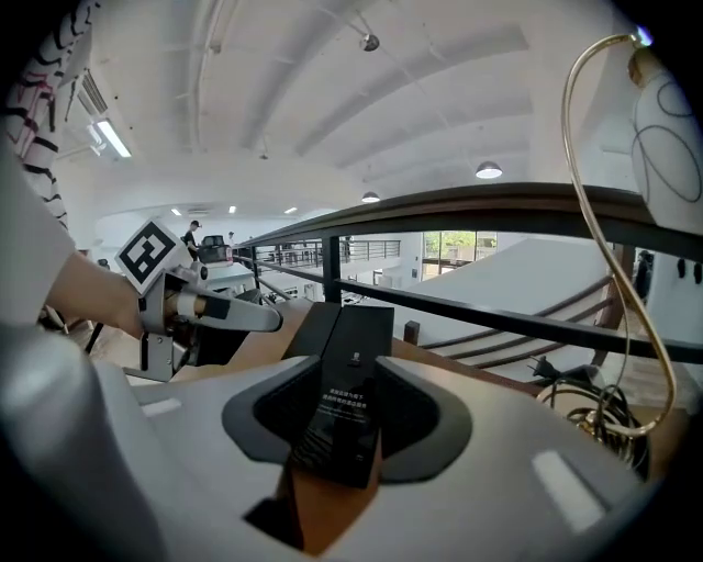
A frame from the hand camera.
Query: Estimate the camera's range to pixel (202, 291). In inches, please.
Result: 5.1 inches.
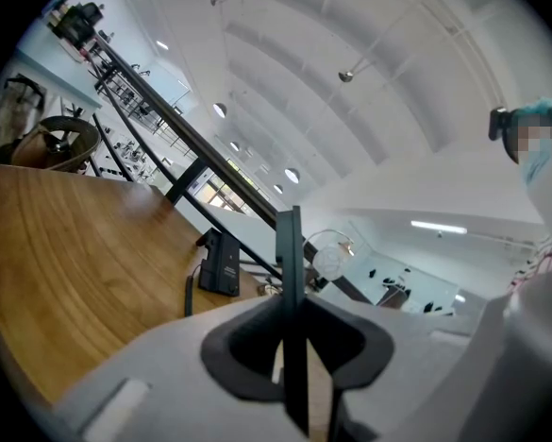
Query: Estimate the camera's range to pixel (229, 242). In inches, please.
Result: 18.9 inches.
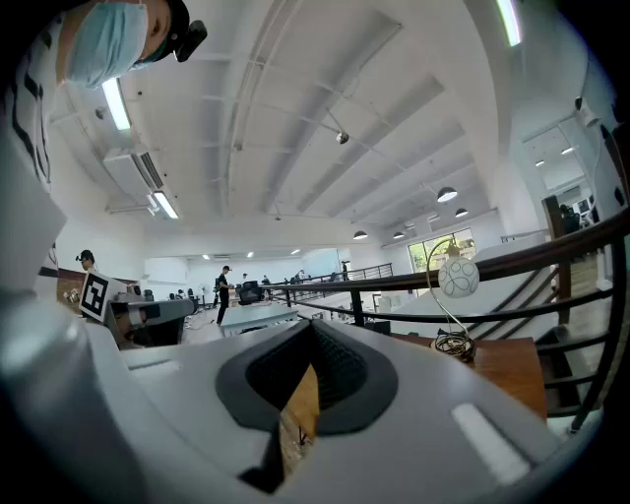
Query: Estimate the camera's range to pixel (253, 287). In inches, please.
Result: 120.4 inches.
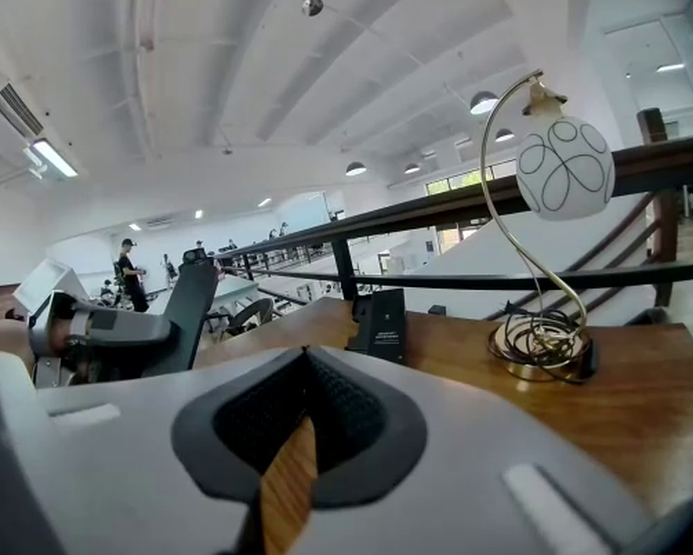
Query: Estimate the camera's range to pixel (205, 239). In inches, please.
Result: 176.9 inches.
